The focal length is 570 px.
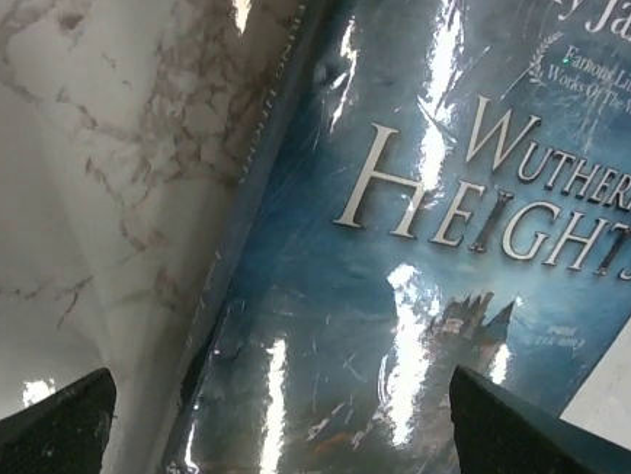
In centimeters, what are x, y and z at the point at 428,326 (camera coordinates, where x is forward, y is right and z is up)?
(15.9, 3.1, -2.5)

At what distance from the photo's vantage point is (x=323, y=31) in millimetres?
109

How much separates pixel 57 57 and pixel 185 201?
0.139 feet

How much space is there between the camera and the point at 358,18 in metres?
0.110

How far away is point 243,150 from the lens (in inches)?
5.23

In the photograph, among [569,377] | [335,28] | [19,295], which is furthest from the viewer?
[569,377]

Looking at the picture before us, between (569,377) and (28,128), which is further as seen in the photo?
(569,377)

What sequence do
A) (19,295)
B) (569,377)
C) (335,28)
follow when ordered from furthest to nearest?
(569,377), (19,295), (335,28)

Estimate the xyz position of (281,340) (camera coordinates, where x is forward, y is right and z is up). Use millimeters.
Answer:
(140, -9, -26)

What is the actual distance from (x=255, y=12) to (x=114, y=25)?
0.029 m

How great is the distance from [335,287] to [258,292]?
19mm

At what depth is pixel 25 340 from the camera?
13.8 centimetres

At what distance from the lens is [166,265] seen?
144 mm

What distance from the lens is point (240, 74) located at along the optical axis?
4.95 inches

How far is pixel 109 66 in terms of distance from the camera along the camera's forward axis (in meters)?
0.117

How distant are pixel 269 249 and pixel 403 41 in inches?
2.04

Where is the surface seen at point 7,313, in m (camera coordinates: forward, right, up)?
(0.134, -0.075, -0.019)

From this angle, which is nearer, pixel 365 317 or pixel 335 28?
pixel 335 28

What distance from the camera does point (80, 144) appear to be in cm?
12.2

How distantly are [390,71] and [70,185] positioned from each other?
0.074 meters

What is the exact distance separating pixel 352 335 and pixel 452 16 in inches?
3.09

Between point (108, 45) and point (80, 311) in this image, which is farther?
point (80, 311)

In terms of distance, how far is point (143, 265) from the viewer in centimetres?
14.2
